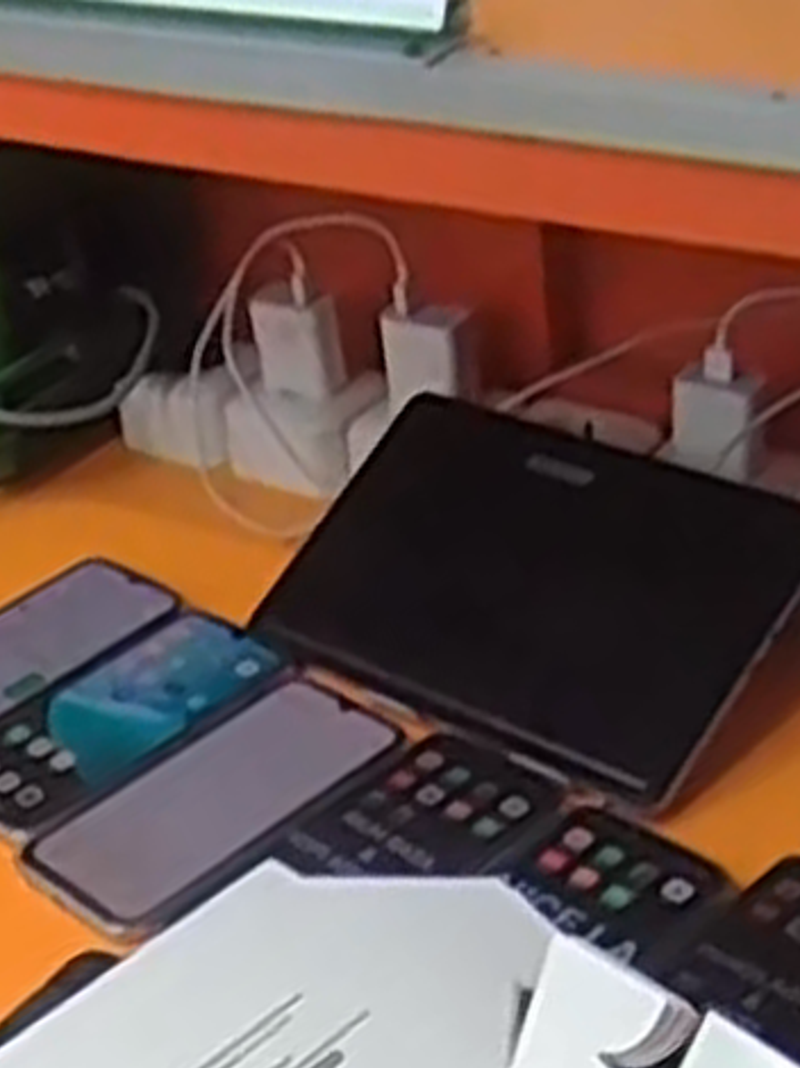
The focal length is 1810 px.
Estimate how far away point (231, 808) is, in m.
0.800
